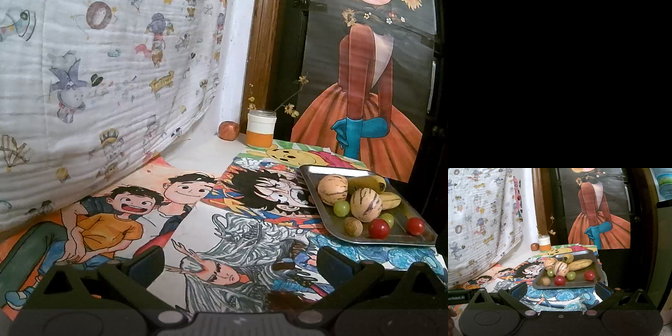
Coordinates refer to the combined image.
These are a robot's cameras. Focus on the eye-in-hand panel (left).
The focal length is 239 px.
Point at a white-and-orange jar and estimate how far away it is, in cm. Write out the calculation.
Location: (261, 128)
Endpoints: (258, 146), (262, 110)
Span in pixels = √((262 − 258)² + (146 − 110)²) = 36 px
Physical span ≈ 10.6 cm
Distance from the camera = focal length × physical span / span in pixels = 239 × 10.6 / 36 = 70.4 cm
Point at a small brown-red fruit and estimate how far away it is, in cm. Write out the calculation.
Location: (228, 130)
Endpoints: (217, 129), (239, 132)
Span in pixels = √((239 − 217)² + (132 − 129)²) = 22 px
Physical span ≈ 6.6 cm
Distance from the camera = focal length × physical span / span in pixels = 239 × 6.6 / 22 = 71.7 cm
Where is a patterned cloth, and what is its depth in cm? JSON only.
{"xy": [77, 79], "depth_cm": 18.6}
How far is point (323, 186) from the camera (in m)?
0.366
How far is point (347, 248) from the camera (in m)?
0.269
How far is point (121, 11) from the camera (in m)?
0.197
